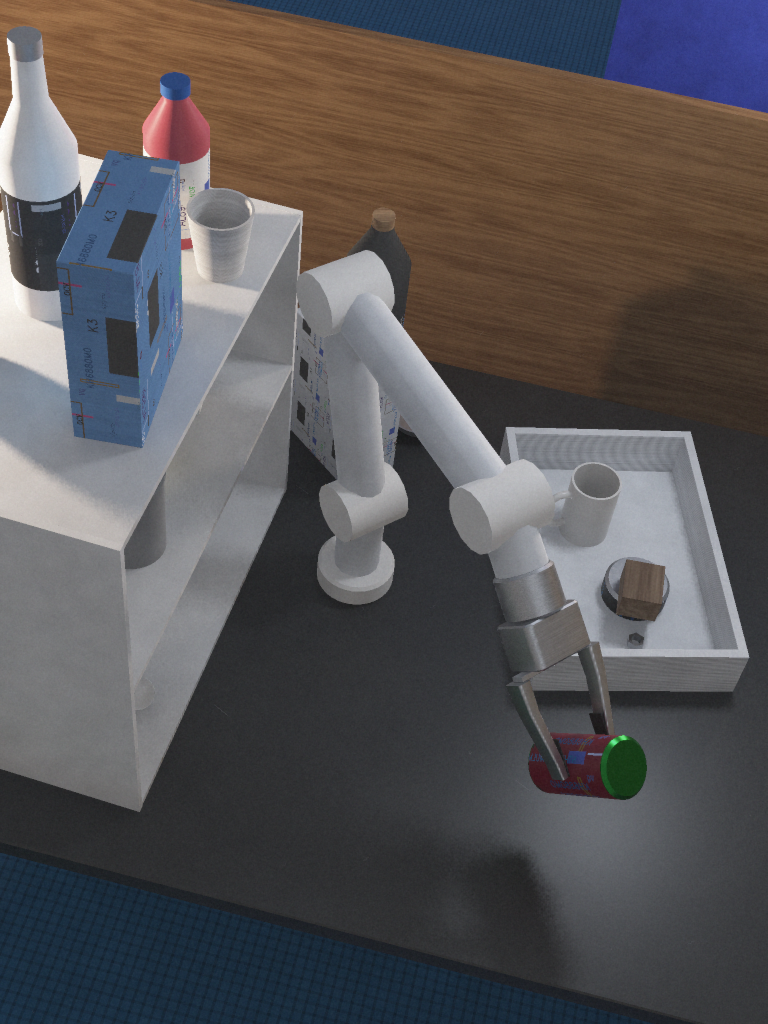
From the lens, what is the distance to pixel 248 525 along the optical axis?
193.3cm

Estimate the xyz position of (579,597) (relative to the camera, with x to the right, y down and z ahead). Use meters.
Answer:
(0.256, 0.112, 1.911)

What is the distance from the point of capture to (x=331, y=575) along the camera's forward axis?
6.093 feet

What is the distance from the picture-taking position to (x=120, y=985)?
2.32m

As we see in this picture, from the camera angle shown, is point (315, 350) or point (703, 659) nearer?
point (703, 659)

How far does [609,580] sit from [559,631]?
0.38 metres

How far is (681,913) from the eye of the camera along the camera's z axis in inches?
64.34

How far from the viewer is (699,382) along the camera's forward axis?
2.37 metres

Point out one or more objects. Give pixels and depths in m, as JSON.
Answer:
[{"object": "can", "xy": [593, 766], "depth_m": 1.508}, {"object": "bottle", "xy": [36, 179], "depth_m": 1.352}]

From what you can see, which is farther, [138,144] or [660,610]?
[138,144]

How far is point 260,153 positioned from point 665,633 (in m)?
0.96

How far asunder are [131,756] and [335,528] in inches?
15.45

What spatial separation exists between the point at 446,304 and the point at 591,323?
0.774ft

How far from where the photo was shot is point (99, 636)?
55.59 inches

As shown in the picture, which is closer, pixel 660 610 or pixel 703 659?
pixel 703 659

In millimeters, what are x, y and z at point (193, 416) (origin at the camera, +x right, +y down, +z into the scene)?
(-185, -93, 1421)

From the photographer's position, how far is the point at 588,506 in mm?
1907

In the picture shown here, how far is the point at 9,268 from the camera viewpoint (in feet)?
5.02
